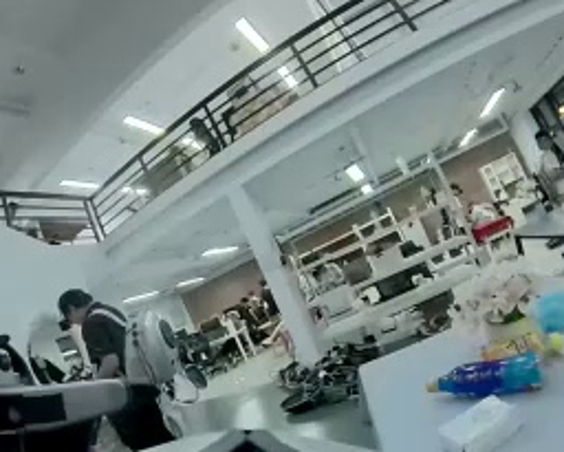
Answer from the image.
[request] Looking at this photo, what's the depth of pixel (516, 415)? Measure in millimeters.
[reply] 401
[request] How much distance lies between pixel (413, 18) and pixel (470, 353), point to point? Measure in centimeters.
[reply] 396.4
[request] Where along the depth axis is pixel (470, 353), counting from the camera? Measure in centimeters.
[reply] 73.6
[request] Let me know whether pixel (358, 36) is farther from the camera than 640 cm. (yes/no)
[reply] no
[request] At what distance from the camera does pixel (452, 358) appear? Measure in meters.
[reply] 0.753
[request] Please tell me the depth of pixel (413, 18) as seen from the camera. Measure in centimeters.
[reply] 346.8
